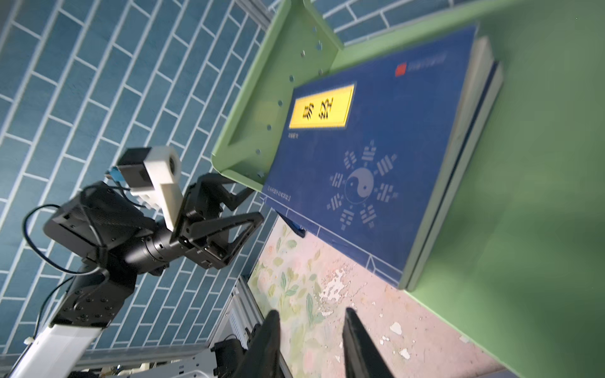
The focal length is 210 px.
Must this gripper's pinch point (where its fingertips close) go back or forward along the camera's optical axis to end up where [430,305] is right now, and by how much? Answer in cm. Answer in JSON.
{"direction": "forward", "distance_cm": 2.4}

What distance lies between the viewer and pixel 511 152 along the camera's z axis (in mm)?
115

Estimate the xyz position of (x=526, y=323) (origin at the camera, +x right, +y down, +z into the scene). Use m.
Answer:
(0.094, 0.051, 0.091)

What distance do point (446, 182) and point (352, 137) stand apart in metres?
0.071

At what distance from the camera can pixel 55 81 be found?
437mm

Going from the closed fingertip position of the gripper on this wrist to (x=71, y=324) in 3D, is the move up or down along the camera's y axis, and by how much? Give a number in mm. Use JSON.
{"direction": "down", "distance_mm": 84}

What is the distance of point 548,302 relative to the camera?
0.292 ft

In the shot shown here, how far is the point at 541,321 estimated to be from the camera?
0.291 ft

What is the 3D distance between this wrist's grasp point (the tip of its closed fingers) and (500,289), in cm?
9.3

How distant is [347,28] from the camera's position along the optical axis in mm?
504

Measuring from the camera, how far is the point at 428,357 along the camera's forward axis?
0.331 metres

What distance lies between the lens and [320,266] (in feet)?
1.784

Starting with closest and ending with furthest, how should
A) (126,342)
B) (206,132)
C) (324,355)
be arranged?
(324,355)
(206,132)
(126,342)

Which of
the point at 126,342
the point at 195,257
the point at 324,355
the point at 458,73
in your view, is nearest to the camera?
the point at 458,73

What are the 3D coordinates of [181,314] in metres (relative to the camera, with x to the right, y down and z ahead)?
(-0.429, 0.374, 0.728)

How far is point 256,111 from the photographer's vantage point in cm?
24.1

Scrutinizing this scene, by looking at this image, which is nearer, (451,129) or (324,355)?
(451,129)

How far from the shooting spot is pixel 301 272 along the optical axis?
58.5cm

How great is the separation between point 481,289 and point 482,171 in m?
0.060

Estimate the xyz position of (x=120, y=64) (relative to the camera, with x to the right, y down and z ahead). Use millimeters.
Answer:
(-419, -281, 479)

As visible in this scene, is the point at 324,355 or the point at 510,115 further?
the point at 324,355

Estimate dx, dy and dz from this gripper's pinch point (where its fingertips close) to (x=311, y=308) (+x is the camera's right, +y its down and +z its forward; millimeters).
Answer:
(10, 203, 426)

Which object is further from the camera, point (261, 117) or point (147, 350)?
point (147, 350)

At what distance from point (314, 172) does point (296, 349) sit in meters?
0.487

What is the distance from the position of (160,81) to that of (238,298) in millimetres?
657

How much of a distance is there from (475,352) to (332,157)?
33.7 cm

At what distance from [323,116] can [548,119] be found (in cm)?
14.3
